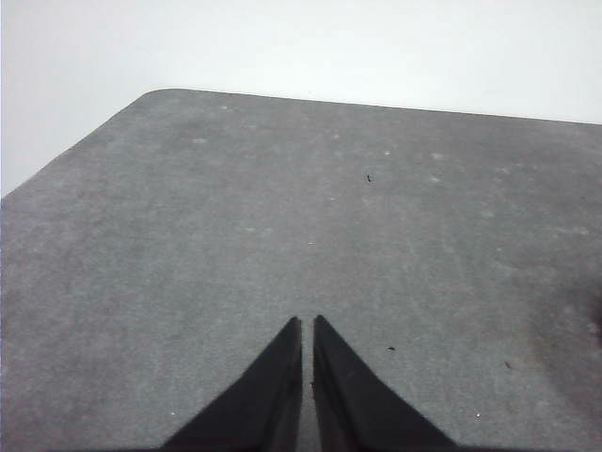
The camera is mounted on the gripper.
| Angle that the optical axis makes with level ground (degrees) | 33 |
